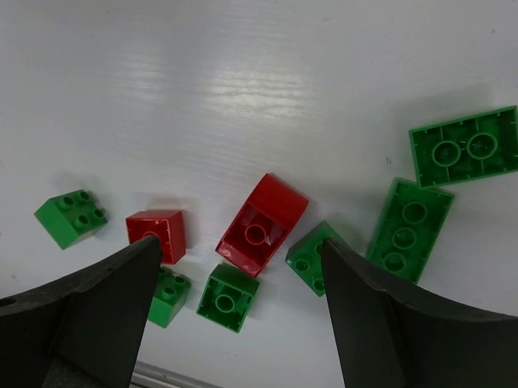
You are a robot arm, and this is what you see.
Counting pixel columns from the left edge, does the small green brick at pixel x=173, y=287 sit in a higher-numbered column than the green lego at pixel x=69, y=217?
Yes
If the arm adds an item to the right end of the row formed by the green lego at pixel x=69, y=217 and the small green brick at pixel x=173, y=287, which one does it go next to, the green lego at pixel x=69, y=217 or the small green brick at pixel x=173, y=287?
The small green brick
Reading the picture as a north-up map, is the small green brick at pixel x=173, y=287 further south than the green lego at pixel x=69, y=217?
Yes
